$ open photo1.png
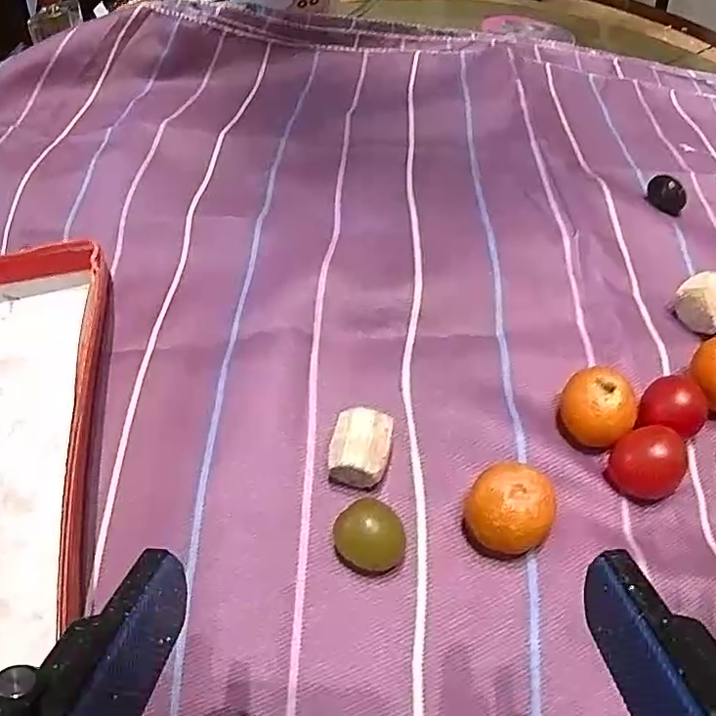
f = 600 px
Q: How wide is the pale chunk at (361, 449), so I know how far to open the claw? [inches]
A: roughly 1 in
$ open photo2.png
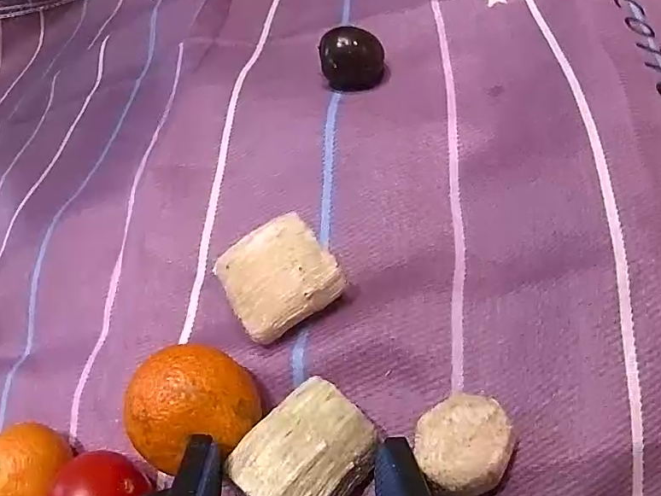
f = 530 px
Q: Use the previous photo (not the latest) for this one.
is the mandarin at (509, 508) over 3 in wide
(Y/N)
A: N
